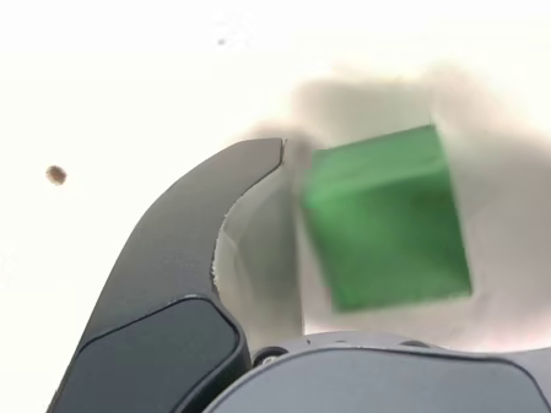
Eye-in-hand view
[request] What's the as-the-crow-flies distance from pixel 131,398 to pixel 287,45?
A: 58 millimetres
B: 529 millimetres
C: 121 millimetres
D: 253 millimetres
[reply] C: 121 millimetres
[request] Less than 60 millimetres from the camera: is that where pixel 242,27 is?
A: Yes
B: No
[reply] B: No
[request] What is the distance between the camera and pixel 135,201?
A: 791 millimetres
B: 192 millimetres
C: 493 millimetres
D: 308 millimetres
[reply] B: 192 millimetres
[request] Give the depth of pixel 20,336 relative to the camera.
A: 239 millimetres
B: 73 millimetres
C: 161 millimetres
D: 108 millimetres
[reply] A: 239 millimetres
